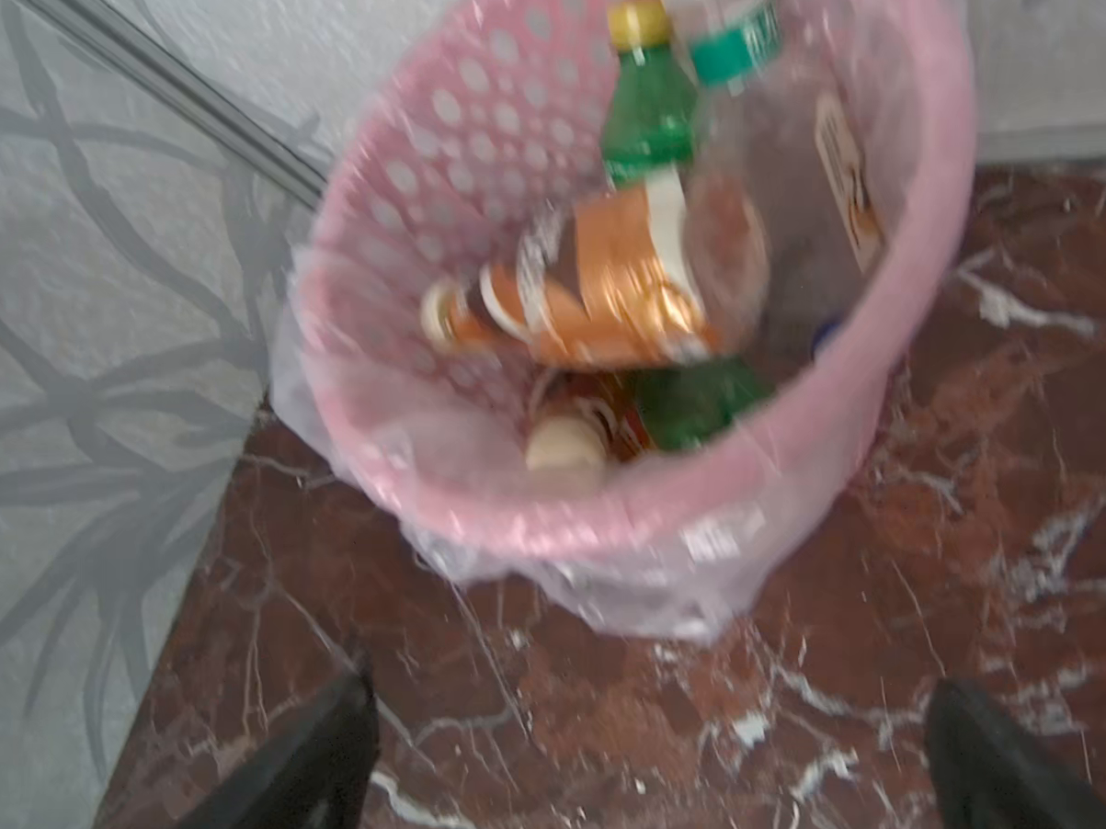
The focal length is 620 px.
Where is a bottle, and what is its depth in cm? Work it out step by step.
Pixel: (644, 141)
Endpoints: (613, 91), (697, 95)
Size in pixels = sqrt((697 - 613)**2 + (95 - 91)**2) = 84 px
Actual size ~ 3.8 cm
Depth = focal length * actual size / size in pixels = 620 * 3.8 / 84 = 28.0 cm
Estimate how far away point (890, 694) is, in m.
0.352
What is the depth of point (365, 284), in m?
0.278
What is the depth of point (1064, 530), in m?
0.348
